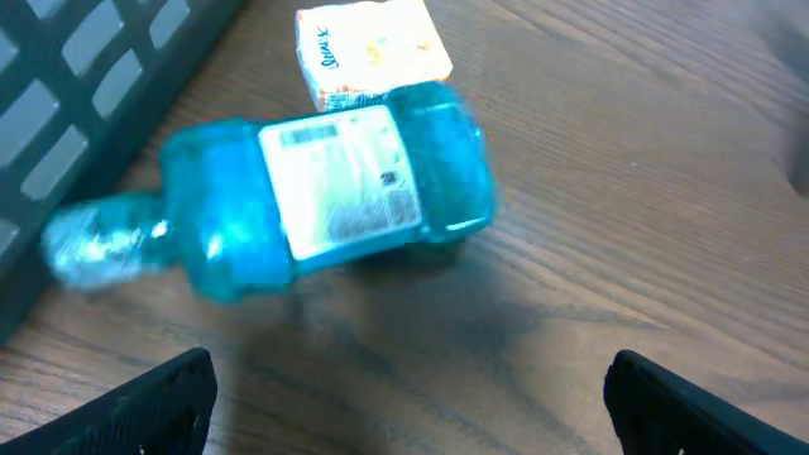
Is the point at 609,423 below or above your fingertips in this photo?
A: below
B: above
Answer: A: below
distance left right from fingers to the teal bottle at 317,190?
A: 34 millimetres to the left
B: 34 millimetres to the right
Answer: A: 34 millimetres to the left
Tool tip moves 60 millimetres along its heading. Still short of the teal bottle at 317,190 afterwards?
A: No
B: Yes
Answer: B: Yes
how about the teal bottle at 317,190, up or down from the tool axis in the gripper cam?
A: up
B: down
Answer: A: up
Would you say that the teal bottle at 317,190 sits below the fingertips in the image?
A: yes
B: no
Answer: B: no
